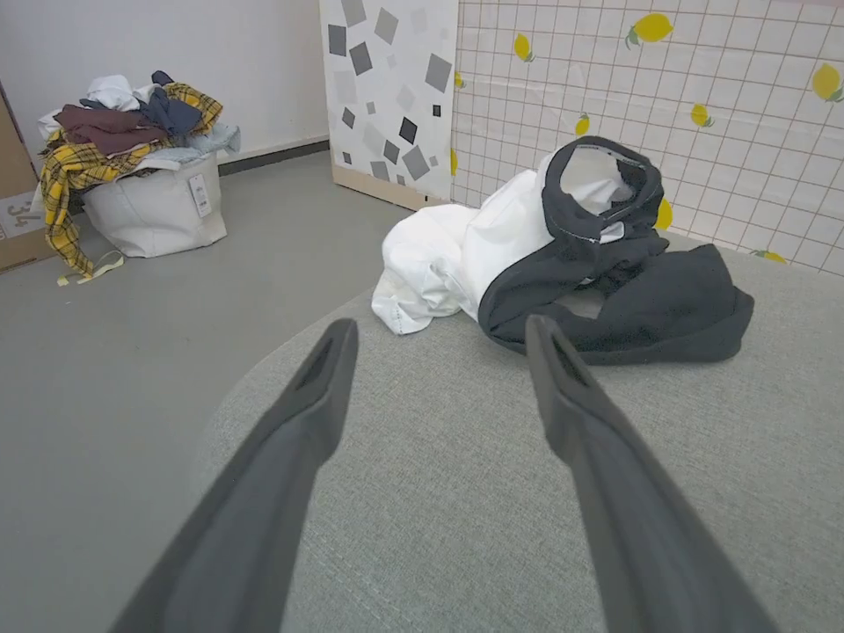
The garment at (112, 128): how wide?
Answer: 105 millimetres
